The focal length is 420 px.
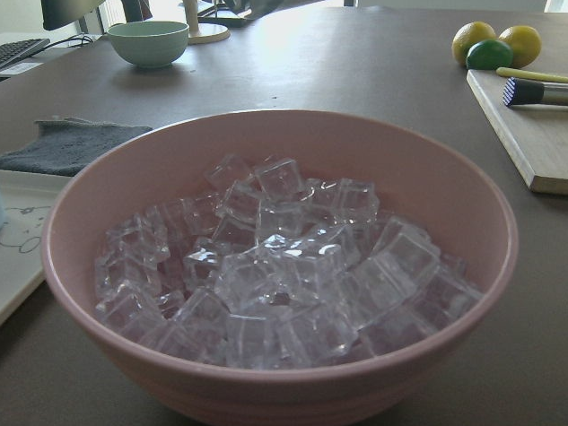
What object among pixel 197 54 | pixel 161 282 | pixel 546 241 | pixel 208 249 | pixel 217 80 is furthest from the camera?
pixel 197 54

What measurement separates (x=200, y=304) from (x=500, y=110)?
0.450 m

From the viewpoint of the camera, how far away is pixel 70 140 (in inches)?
17.92

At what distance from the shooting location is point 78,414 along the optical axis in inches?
8.05

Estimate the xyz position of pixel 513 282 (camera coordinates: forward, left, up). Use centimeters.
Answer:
(27.7, -15.3, -4.6)

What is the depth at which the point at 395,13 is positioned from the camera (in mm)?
1099

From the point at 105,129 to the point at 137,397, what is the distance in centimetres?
34.9

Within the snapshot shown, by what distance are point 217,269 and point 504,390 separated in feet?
0.527

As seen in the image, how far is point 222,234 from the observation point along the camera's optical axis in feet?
0.799

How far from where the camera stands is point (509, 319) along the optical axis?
0.823ft

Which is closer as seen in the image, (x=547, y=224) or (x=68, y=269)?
(x=68, y=269)

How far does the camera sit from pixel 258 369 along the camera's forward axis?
0.523ft

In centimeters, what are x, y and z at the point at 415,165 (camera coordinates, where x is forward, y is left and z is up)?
(24.1, -7.6, 2.7)

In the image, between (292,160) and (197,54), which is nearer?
(292,160)

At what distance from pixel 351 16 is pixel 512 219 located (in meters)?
1.030

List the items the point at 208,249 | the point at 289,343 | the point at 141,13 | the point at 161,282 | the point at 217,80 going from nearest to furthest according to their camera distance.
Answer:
1. the point at 289,343
2. the point at 161,282
3. the point at 208,249
4. the point at 217,80
5. the point at 141,13

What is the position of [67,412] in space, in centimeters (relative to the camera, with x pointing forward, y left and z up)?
(20.6, 10.8, -9.9)

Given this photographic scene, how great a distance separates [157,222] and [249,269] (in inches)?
3.16

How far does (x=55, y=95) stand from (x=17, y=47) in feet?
2.208

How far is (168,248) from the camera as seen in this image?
0.231 metres

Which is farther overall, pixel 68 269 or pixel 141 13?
pixel 141 13

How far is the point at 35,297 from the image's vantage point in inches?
10.66

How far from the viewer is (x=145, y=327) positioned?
6.59 inches
